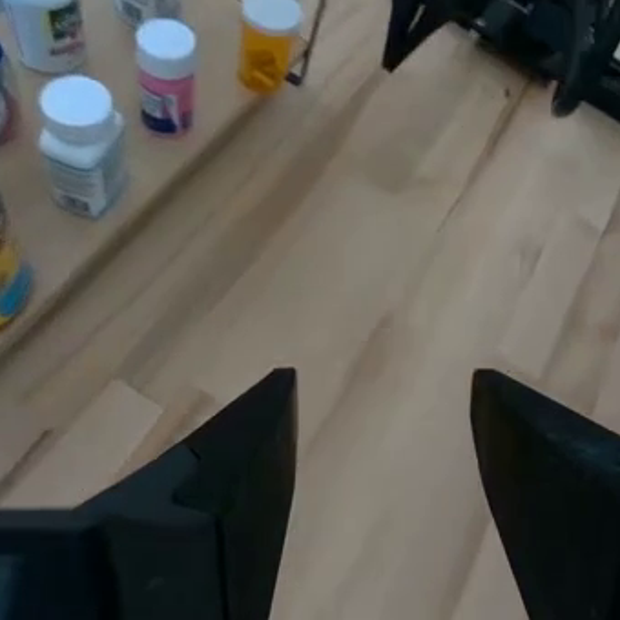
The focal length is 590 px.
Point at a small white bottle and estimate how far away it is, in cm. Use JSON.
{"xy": [82, 134], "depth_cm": 33.8}
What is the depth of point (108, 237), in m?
0.399
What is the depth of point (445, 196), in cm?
54.9
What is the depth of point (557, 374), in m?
0.491
